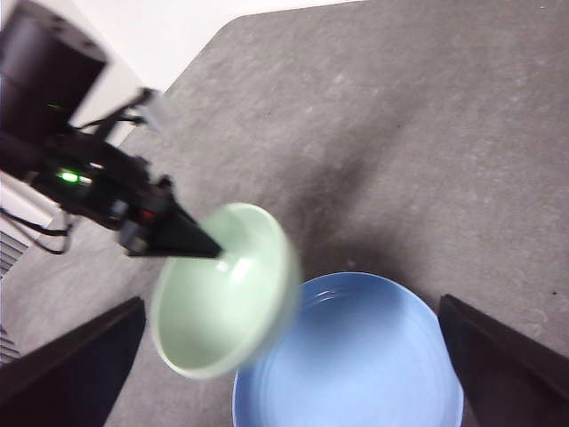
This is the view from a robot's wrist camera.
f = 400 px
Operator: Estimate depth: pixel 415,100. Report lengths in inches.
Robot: 20.7 in, roughly.
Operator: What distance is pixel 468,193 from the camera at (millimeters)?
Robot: 413 mm, roughly.
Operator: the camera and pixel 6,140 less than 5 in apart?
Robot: No.
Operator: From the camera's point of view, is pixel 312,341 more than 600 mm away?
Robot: No.
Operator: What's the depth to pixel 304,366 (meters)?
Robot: It's 0.377 m away.
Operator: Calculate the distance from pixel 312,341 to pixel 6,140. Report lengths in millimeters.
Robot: Just about 294 mm.
